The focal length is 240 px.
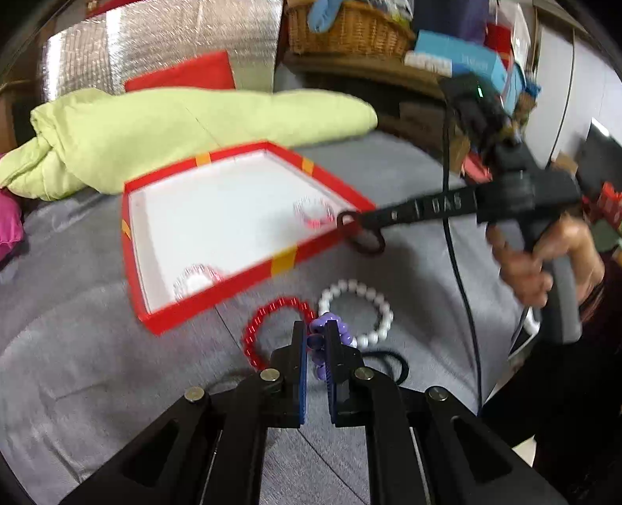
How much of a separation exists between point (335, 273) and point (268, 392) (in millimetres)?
168

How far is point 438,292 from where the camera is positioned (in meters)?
0.228

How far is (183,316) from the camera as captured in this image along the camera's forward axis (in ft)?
0.575

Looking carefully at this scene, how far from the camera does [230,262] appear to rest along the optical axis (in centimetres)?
22.7

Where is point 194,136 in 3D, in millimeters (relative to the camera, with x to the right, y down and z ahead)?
(-202, -205, 351)

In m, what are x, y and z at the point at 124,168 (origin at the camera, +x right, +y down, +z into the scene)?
(-0.306, -0.143, 0.295)

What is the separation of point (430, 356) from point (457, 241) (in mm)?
189

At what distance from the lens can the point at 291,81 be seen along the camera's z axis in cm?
95.4

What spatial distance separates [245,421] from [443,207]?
140 millimetres

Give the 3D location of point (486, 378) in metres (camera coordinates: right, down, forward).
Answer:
(0.166, 0.116, 0.161)

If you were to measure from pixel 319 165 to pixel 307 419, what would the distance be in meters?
0.384

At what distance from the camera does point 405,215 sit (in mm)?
160

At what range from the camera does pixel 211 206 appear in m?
0.288

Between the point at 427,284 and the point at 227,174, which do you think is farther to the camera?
the point at 227,174

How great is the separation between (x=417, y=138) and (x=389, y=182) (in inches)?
22.08

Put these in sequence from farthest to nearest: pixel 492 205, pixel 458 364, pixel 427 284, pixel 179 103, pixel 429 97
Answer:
pixel 429 97 → pixel 179 103 → pixel 427 284 → pixel 458 364 → pixel 492 205

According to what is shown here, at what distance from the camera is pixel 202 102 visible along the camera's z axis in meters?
0.343

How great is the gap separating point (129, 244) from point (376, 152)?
0.516m

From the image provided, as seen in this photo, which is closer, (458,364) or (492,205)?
(492,205)

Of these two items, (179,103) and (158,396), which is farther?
(179,103)

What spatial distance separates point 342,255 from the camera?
0.823ft

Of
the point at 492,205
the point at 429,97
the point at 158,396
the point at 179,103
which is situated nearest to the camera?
the point at 492,205

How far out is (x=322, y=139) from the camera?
493mm
